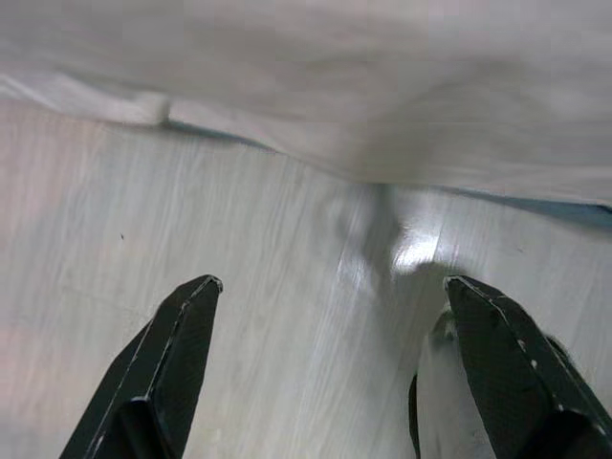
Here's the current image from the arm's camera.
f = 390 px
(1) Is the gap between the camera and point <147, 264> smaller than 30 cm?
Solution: No.
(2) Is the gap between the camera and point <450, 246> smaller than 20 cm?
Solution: No.
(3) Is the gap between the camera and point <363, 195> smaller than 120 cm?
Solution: Yes.
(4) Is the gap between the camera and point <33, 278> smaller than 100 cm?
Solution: Yes.
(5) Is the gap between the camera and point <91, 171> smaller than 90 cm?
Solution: Yes.
